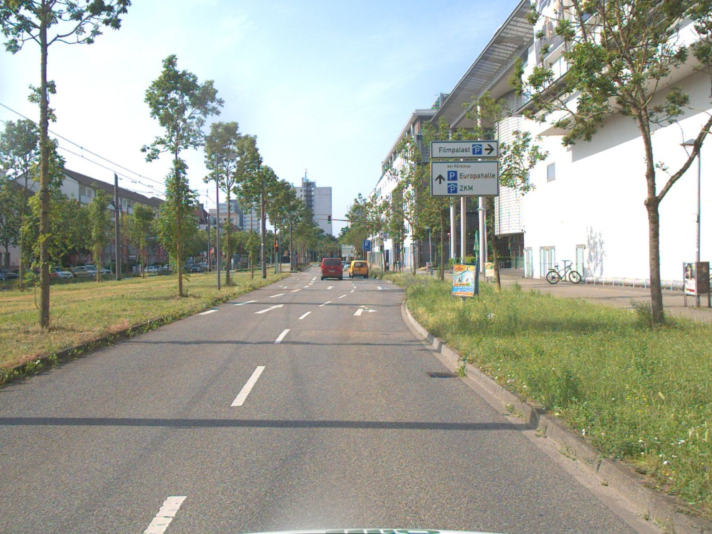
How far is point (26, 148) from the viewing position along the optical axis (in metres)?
38.4

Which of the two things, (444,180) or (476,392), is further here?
(444,180)

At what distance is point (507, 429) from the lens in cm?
676

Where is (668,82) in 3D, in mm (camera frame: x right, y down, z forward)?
(5368, -3012, 12418)

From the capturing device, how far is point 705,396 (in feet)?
22.5

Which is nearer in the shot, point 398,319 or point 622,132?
point 398,319

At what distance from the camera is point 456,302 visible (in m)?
19.4

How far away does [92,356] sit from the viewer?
11.5 metres

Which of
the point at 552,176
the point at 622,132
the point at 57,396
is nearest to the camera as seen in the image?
the point at 57,396

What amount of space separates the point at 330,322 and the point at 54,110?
8.09 meters

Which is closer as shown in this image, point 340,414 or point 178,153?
point 340,414

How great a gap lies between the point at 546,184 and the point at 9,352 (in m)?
42.8

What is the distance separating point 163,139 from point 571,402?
2187 cm

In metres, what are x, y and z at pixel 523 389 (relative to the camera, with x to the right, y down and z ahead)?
(1.80, 1.26, 7.78)

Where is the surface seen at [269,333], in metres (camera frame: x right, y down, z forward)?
(-1.85, 1.36, 15.25)

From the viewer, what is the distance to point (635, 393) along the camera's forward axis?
21.3ft

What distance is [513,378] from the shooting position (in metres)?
8.19

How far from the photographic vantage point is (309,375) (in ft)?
32.3

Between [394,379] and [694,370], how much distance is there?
3.61m

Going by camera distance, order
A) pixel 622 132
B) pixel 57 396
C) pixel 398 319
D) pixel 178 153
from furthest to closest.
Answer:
pixel 622 132
pixel 178 153
pixel 398 319
pixel 57 396

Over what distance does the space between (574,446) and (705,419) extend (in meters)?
1.10

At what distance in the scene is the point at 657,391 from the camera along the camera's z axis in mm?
6922

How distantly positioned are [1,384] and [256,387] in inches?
119
